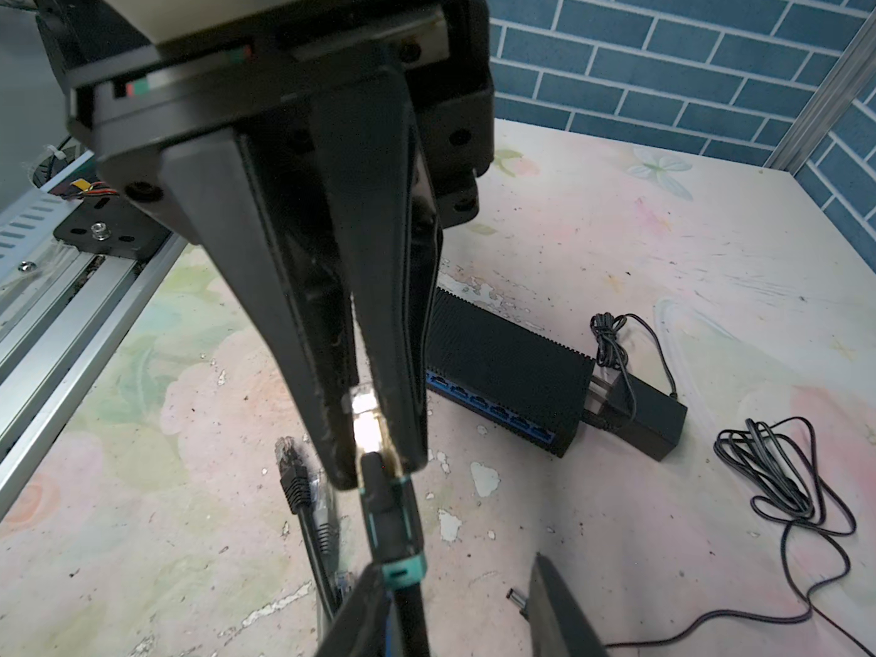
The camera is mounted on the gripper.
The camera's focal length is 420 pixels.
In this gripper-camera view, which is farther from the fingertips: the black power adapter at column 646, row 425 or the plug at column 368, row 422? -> The black power adapter.
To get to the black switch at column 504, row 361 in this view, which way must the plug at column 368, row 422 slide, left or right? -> Right.
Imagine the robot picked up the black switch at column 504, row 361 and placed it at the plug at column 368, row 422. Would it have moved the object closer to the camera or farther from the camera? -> Closer.
